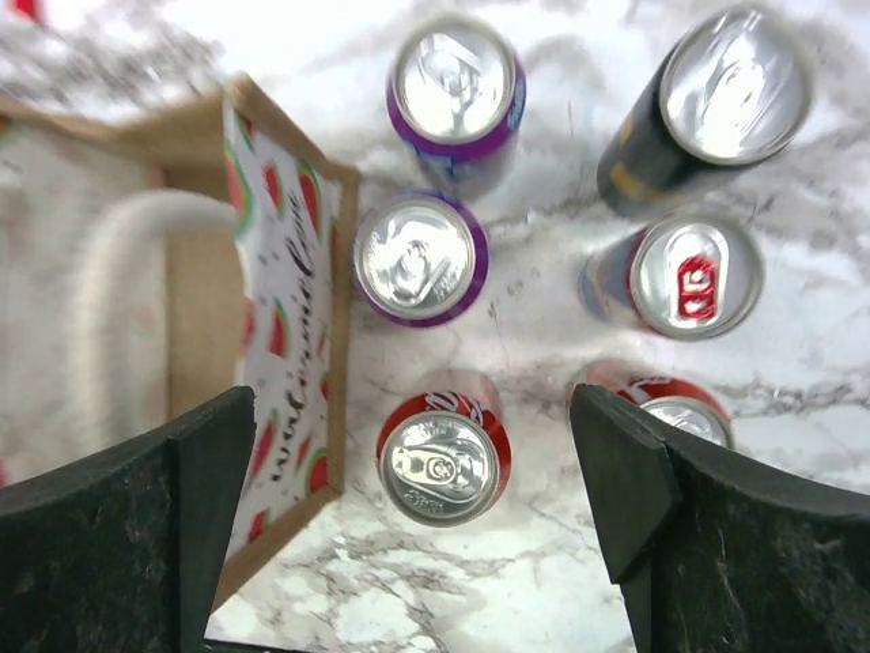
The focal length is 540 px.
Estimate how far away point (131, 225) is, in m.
0.140
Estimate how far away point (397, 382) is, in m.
0.358
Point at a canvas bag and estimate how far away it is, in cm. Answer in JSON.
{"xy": [273, 295], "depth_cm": 23.3}
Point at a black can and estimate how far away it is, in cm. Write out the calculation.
Pixel: (726, 101)
Edge pixels: (663, 62), (738, 174)
Apparent size = √((738 - 663)² + (174 - 62)²) = 135 px
Physical size ≈ 5.0 cm
Distance = focal length · physical size / apparent size = 540 · 5.0 / 135 = 20.0 cm
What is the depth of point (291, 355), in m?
0.259
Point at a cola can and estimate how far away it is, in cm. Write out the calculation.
Pixel: (442, 455)
Edge pixels: (377, 462), (506, 435)
Apparent size = √((506 - 377)² + (462 - 435)²) = 132 px
Physical size ≈ 6.1 cm
Distance = focal length · physical size / apparent size = 540 · 6.1 / 132 = 25.0 cm
